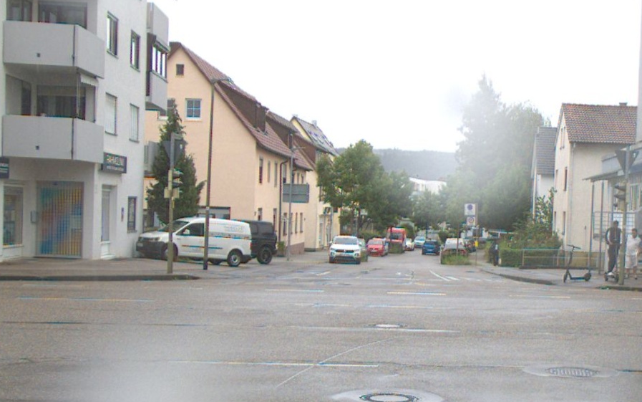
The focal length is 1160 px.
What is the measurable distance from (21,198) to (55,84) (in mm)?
3889

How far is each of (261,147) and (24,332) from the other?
159 ft

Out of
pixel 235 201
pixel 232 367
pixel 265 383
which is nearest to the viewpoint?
pixel 265 383

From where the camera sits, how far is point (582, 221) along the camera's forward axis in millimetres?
73489

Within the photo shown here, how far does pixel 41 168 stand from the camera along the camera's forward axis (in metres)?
40.9

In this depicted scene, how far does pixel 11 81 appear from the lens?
38008mm

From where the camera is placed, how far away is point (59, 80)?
40.9 metres

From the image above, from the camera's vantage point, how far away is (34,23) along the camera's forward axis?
133ft

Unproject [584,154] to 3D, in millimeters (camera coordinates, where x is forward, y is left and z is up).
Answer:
(73513, -16926, 2910)

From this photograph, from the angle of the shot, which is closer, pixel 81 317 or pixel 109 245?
pixel 81 317

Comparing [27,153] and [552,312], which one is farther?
[27,153]

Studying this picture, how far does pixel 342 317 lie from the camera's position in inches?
886

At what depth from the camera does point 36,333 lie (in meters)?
20.0

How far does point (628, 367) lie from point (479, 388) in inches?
113

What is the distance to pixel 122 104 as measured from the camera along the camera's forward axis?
44607 mm

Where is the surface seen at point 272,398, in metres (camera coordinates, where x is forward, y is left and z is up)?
(13.43, 0.57, -2.18)

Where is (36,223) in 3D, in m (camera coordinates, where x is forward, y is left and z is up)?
(40.58, 9.63, -0.75)

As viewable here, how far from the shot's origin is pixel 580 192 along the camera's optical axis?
7348 cm

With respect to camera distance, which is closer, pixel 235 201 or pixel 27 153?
pixel 27 153

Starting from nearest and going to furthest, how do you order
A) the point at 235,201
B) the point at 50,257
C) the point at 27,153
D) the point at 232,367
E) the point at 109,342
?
the point at 232,367 → the point at 109,342 → the point at 27,153 → the point at 50,257 → the point at 235,201

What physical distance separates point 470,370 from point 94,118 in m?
27.5

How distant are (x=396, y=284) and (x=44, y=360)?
16.6m

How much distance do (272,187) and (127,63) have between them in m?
28.6
